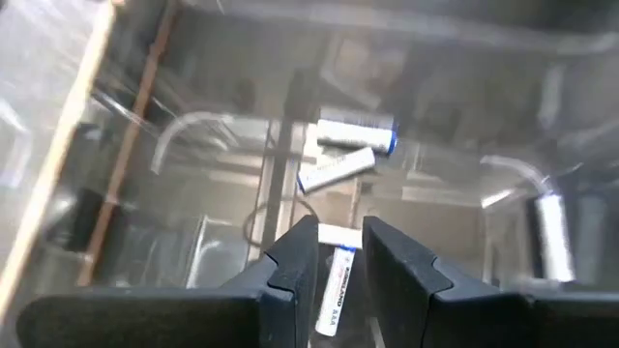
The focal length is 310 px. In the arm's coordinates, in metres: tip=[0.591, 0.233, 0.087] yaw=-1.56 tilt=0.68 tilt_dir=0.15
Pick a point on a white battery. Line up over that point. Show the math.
White battery: at (332, 284)
Where the gripper would land: (345, 249)
Gap right in the image ≈ -0.007 m
Gap up in the image ≈ -0.019 m
Image right, in the arm's axes = (cos(yaw), sin(yaw)) = (cos(-1.56), sin(-1.56)) = (0.011, -1.000)
Image up, in the arm's axes = (-sin(yaw), cos(yaw)) = (1.000, 0.011)
Move = gap right × image right + gap up × image up = -0.007 × (0.011, -1.000) + (-0.019) × (1.000, 0.011) = (-0.019, 0.007) m
Target = tip + move = (0.591, 0.233) + (-0.019, 0.007) = (0.572, 0.240) m
Distance to move = √((-0.019)² + 0.007²) = 0.02025 m
Already lined up (within 0.02 m)? 0.02025 ≥ 0.02, so no
